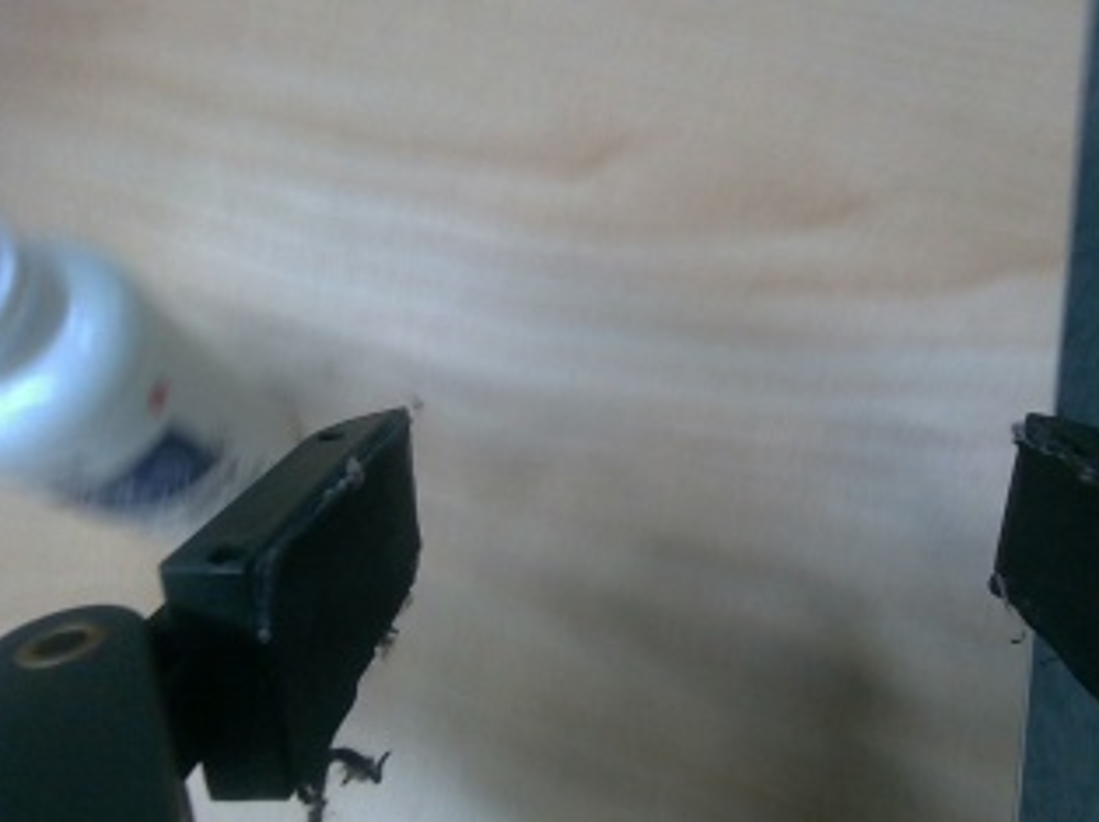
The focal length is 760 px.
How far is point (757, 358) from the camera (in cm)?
14.5
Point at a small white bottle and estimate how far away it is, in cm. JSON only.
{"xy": [26, 376], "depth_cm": 8.5}
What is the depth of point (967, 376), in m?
0.143
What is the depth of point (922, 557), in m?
0.130
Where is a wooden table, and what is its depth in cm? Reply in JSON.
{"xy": [680, 225], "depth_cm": 15.6}
